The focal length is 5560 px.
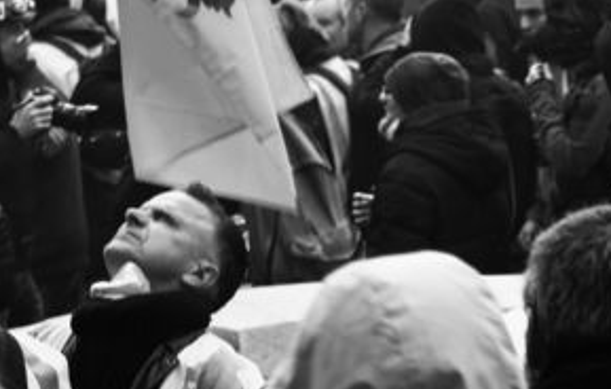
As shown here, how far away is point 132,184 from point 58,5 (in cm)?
460

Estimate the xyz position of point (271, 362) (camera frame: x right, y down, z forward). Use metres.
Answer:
(-0.08, 0.40, 13.32)

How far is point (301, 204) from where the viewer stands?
19.3m

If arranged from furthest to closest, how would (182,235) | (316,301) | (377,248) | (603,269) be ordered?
(377,248) > (182,235) > (603,269) > (316,301)

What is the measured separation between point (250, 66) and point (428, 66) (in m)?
5.19

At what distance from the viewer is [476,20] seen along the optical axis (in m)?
20.4

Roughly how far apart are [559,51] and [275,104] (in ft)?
22.2

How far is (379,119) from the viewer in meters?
19.8

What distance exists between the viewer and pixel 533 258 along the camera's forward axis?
28.1ft

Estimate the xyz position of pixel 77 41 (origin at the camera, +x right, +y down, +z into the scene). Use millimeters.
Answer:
(-901, -605, 21947)

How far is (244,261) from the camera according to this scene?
11.2 m

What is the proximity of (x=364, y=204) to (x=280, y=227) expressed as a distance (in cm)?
128

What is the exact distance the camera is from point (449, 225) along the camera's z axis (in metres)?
17.4

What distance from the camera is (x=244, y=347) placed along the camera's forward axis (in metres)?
13.2

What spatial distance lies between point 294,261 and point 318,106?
71 cm

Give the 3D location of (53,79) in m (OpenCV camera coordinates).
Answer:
(-0.94, -0.43, 20.85)

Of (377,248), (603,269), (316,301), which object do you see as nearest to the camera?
(316,301)

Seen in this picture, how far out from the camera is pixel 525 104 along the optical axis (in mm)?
19667

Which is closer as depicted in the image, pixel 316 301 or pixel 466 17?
pixel 316 301

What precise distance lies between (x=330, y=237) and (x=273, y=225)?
22 centimetres

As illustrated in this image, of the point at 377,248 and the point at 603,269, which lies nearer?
the point at 603,269

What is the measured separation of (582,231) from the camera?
853 cm

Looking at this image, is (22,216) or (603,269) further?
(22,216)
